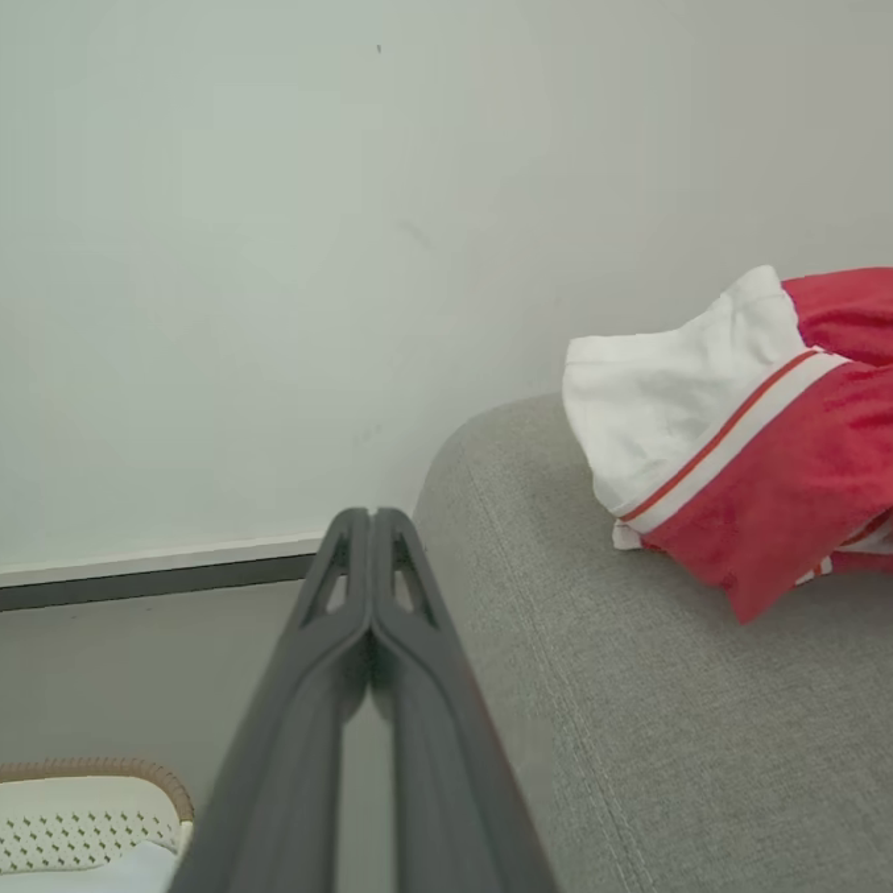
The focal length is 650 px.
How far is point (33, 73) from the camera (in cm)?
56.5
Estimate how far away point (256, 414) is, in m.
0.741
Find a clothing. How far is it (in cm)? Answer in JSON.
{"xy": [877, 417], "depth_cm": 20.6}
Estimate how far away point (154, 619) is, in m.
0.825
